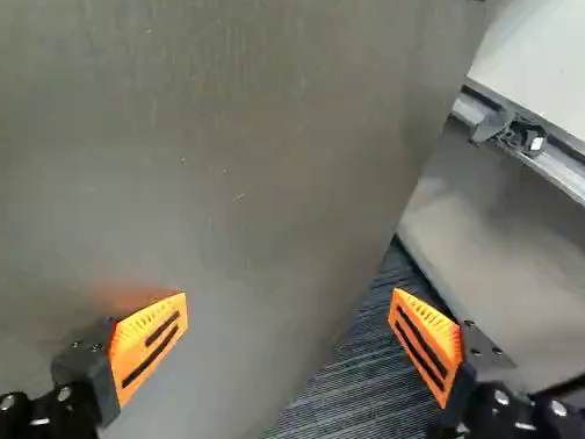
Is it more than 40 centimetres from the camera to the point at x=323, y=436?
yes

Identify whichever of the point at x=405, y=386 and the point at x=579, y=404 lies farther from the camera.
The point at x=405, y=386 is the farther one.

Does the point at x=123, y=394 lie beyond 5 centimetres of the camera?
yes

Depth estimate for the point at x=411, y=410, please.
Close to 84.5 centimetres.

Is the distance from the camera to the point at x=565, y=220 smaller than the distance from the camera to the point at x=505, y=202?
yes

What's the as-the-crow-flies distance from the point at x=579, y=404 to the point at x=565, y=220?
43.7 centimetres

